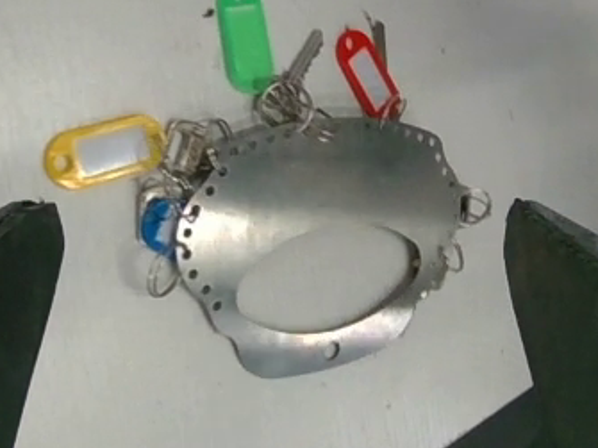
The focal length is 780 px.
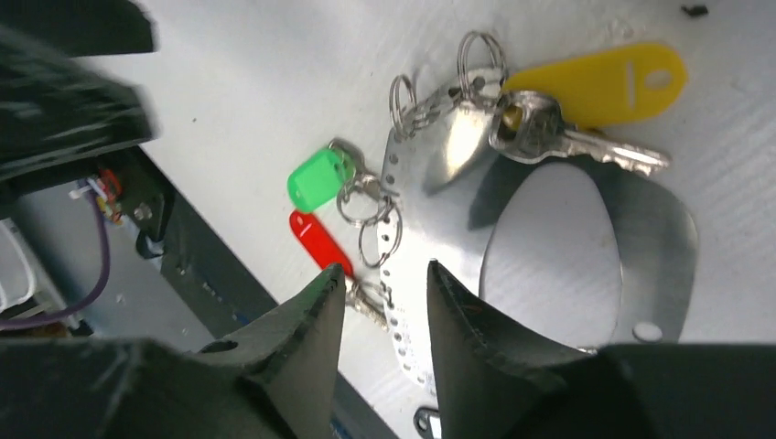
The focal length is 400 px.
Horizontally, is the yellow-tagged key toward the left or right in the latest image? Right.
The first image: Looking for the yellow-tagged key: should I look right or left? Left.
